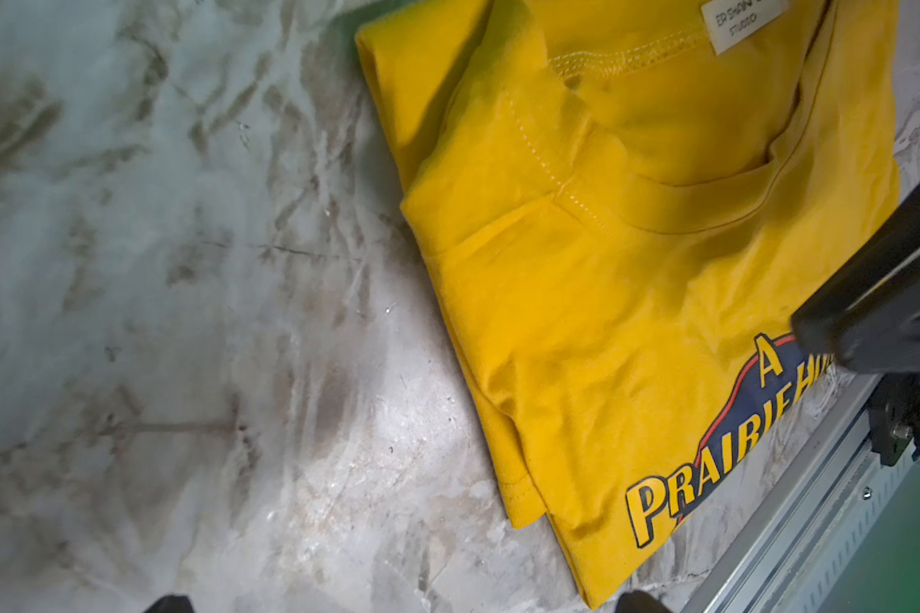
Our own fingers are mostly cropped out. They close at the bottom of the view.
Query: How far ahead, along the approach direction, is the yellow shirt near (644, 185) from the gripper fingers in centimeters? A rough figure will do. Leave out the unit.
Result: 11
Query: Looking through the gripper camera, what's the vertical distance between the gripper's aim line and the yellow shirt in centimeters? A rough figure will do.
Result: 7 up
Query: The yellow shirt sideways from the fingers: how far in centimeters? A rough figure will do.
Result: 9 right
